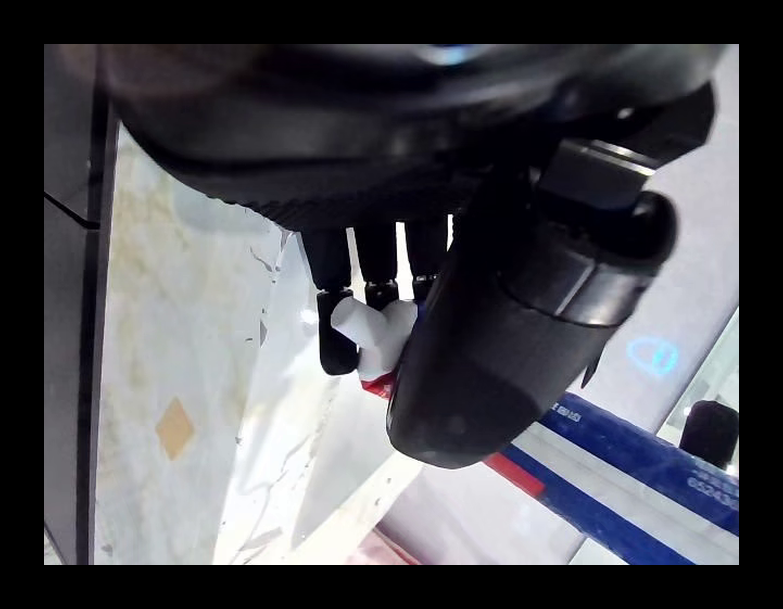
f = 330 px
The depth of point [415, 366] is 7.5cm.
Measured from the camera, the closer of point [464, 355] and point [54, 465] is point [464, 355].
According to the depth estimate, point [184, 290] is 16.4cm from the camera.
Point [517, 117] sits 4.7cm from the camera.
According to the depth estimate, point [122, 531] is 21.0cm from the camera.
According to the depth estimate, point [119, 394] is 20.1cm from the camera.
